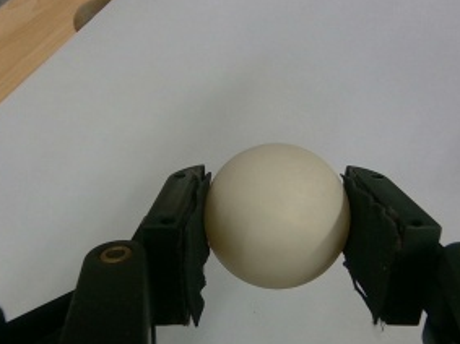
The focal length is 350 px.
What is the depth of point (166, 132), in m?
0.257
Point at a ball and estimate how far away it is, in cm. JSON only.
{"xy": [277, 210], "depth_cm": 8.3}
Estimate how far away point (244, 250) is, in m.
0.087
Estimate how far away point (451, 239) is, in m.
0.231
